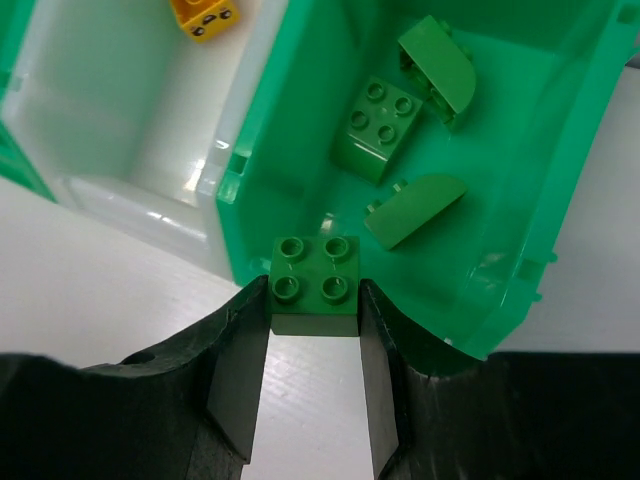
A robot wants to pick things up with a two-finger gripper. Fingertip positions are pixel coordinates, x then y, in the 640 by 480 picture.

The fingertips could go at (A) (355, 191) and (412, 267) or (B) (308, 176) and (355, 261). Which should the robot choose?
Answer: A

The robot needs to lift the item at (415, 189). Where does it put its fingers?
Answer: [[399, 273], [417, 159]]

